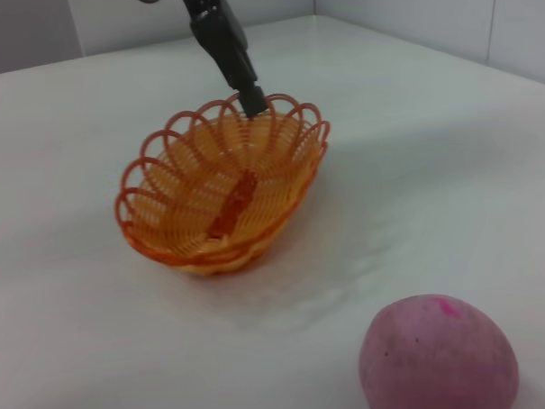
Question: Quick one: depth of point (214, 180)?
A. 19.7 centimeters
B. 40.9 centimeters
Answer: B

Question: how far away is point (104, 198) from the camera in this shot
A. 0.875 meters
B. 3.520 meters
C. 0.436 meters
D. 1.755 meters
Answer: C

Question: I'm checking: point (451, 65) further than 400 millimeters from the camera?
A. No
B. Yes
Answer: B

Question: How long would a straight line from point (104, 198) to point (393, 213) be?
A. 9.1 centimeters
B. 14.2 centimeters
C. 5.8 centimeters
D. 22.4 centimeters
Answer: D

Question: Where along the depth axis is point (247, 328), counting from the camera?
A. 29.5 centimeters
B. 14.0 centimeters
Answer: A

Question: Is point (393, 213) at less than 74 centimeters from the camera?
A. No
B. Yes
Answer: B

